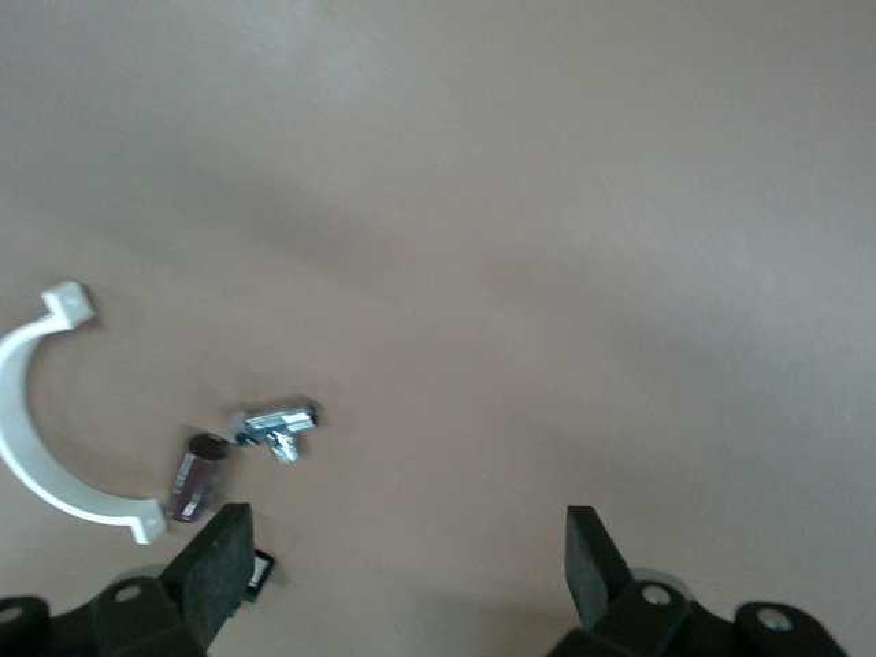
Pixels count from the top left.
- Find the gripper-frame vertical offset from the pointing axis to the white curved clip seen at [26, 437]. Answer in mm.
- 36 millimeters down
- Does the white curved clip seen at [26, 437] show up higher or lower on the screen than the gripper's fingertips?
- Higher
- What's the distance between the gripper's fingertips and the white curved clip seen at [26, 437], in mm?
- About 385 millimeters
